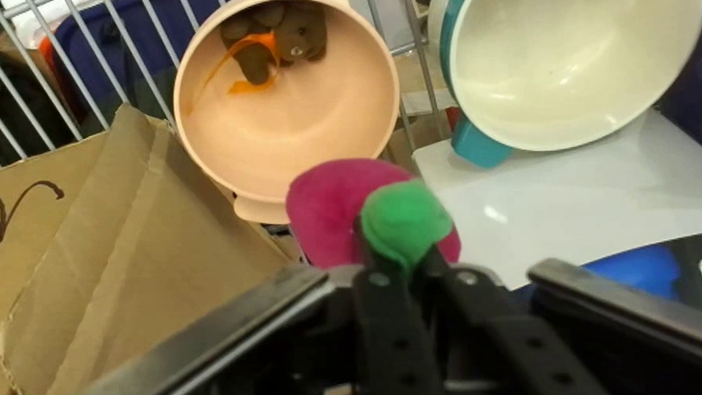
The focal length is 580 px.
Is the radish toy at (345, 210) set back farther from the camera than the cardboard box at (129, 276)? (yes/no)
No
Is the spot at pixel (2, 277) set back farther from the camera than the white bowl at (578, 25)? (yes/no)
No
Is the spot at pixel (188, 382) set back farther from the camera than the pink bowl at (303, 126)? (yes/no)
No
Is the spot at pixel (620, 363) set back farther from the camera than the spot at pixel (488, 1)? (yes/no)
No
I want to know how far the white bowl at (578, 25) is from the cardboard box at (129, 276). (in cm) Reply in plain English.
Straight line: 28.4 cm.
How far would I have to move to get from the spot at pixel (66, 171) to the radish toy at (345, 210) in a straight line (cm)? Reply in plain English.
About 20.9 cm apart.
